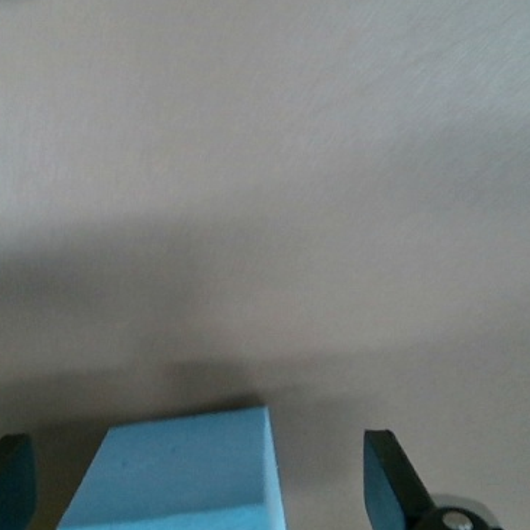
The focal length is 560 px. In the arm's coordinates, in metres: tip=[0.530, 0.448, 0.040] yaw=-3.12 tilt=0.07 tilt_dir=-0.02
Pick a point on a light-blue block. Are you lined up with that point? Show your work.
Light-blue block: at (177, 503)
Where the gripper would land: (213, 392)
Error right in the picture ≈ -0.003 m
Error up in the picture ≈ -0.007 m
Picture right, in the arm's axes = (cos(yaw), sin(yaw)) = (cos(-3.12), sin(-3.12)) = (-1.000, -0.022)
Picture up, in the arm's axes = (-sin(yaw), cos(yaw)) = (0.022, -1.000)
Move = error right × picture right + error up × picture up = -0.003 × (-1.000, -0.022) + (-0.007) × (0.022, -1.000) = (0.003, 0.007) m
Target = tip + move = (0.530, 0.448) + (0.003, 0.007) = (0.533, 0.455) m
Length of the move = √(0.003² + 0.007²) = 0.008 m
Lined up (within 0.02 m)? 0.008 < 0.02, so yes
